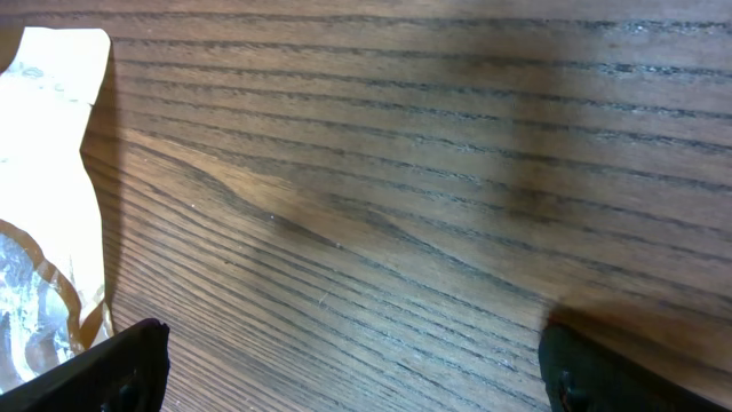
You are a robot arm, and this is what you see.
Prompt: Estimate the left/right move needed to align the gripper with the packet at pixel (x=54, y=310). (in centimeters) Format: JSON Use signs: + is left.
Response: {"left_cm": 12.5}

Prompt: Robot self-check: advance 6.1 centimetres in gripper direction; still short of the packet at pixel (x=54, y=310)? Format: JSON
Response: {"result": false}

